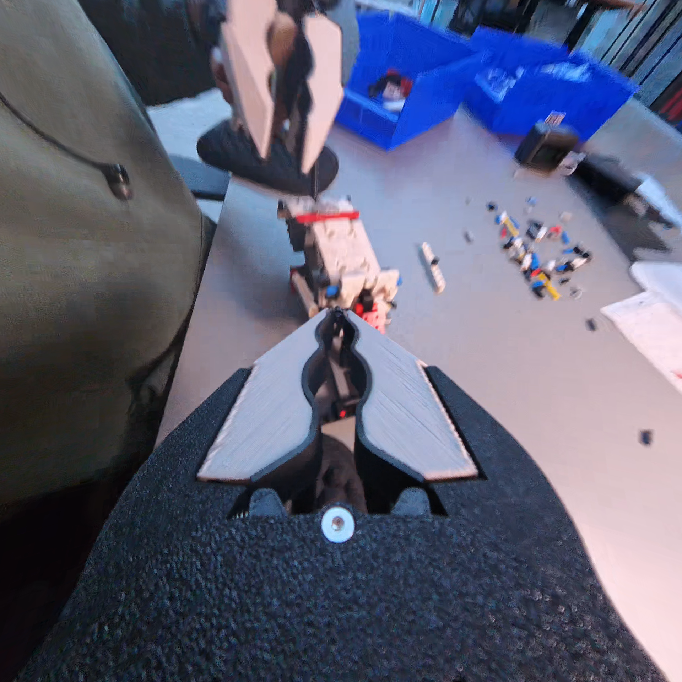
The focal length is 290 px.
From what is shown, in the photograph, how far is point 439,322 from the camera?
0.999 feet

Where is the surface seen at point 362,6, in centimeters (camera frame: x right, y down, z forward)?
(14.1, -218.9, 187.5)

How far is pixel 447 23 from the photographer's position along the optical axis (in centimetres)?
202.3

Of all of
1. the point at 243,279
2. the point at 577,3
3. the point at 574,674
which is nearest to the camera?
the point at 574,674

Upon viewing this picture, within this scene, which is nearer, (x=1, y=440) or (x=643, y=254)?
(x=1, y=440)

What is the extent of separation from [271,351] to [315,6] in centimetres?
21.8

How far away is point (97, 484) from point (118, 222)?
0.190 metres

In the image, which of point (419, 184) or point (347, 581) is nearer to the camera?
point (347, 581)

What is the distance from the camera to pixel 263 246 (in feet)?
1.042

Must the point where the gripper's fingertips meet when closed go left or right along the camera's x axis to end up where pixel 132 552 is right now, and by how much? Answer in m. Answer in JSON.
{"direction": "left", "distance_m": 0.037}

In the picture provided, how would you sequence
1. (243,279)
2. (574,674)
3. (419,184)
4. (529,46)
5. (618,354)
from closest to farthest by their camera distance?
(574,674) < (243,279) < (618,354) < (419,184) < (529,46)

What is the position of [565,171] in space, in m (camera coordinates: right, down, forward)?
(0.430, -0.325, 0.549)

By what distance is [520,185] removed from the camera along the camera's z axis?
49.4 cm

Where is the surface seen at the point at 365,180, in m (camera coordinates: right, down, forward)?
(0.036, -0.235, 0.421)

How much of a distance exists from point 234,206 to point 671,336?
1.814 ft

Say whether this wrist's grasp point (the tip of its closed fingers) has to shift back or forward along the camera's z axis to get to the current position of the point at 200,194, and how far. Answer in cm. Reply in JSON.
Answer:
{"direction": "forward", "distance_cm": 29.4}

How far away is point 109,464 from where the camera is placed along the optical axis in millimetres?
208

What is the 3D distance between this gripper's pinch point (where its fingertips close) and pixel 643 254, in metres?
0.566

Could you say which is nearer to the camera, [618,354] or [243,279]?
[243,279]

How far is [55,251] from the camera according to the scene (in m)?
0.160

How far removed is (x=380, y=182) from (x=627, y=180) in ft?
1.532

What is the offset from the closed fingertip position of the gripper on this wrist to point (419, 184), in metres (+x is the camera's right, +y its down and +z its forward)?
(0.121, -0.227, 0.288)

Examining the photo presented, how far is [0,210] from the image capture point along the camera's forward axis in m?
0.138

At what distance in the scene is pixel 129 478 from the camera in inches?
8.80

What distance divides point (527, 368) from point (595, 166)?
503 millimetres

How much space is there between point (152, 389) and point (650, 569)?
0.399 metres

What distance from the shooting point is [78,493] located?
0.690 ft
